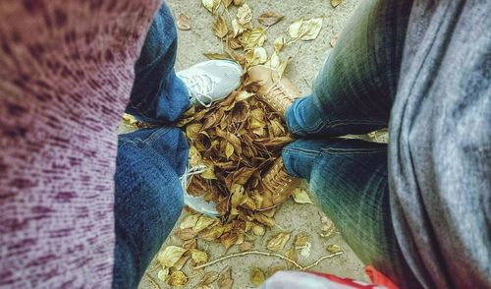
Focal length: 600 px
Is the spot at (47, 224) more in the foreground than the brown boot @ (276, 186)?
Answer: Yes
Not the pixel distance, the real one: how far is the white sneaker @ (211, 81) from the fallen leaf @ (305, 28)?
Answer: Close to 32.7 cm.
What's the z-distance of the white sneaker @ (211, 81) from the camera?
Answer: Estimated at 170.7 cm.
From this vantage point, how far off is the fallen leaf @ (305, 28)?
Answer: I'd say 178.2 cm.
